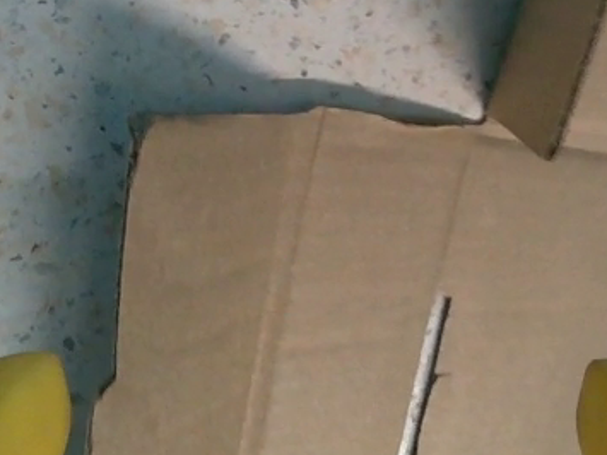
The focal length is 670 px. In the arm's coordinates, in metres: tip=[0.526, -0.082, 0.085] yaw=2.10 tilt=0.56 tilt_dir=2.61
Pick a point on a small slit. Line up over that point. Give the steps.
Small slit: pixel (418, 387)
Spot straight below the gripper: (178, 244)
Gap right in the picture ≈ 0.071 m
Gap up in the picture ≈ -0.058 m
Picture right, in the arm's axes = (cos(yaw), sin(yaw)) = (cos(2.10), sin(2.10)) = (-0.505, 0.863)
Picture up, in the arm's axes = (-sin(yaw), cos(yaw)) = (-0.863, -0.505)
Move = gap right × picture right + gap up × picture up = 0.071 × (-0.505, 0.863) + (-0.058) × (-0.863, -0.505) = (0.014, 0.091) m
Goal = tip + move = (0.526, -0.082) + (0.014, 0.091) = (0.540, 0.009) m
Distance to move = √(0.014² + 0.091²) = 0.092 m
Already lined up (within 0.02 m)? 0.092 ≥ 0.02, so no
